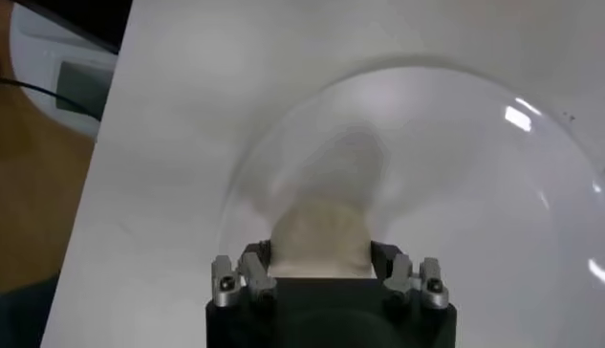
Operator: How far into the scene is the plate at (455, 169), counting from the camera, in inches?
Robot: 10.3
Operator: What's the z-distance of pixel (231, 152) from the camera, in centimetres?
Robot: 27.3
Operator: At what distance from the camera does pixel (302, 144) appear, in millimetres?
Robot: 253
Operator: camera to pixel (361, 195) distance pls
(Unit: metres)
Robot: 0.263
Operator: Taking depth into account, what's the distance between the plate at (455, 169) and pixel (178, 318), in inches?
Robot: 10.5
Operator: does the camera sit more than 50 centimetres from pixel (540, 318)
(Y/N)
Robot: N.
